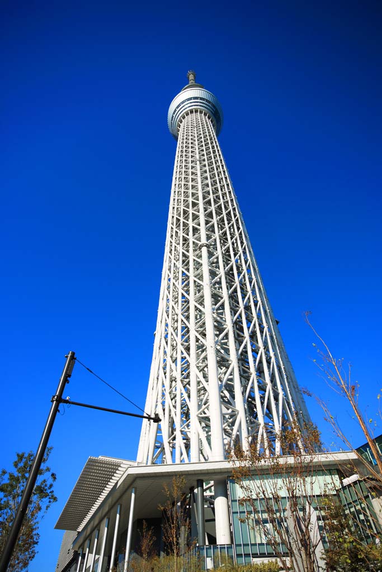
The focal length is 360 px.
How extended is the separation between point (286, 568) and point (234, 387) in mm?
18356

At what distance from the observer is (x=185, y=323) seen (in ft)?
98.2

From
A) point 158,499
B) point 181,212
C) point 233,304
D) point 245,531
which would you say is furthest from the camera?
point 181,212

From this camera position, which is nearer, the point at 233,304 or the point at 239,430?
the point at 239,430

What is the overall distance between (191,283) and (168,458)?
14305 millimetres

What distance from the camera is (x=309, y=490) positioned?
57.0 ft

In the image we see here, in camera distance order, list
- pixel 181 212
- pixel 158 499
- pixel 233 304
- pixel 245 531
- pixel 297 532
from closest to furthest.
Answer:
pixel 297 532 → pixel 245 531 → pixel 158 499 → pixel 233 304 → pixel 181 212

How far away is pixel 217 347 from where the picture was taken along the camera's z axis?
27.5m

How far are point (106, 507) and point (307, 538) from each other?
55.7 feet

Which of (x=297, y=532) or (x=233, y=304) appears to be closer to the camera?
(x=297, y=532)

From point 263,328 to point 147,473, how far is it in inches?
659

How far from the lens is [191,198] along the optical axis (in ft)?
131

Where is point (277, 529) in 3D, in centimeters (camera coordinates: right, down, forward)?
(243, 686, 1012)

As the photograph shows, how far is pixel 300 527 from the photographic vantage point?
1022 centimetres

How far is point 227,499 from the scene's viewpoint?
18188mm

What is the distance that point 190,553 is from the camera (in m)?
15.8

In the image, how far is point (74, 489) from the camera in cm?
2306

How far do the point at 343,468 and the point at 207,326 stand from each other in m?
13.6

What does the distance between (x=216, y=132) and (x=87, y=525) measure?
57112 millimetres

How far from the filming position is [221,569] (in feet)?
45.6

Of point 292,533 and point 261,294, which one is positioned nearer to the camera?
point 292,533

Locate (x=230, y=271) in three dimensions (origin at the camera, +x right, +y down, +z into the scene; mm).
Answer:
(3810, -1442, 34969)

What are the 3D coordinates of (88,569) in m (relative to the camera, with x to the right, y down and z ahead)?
(-9.45, 26.22, 33.19)
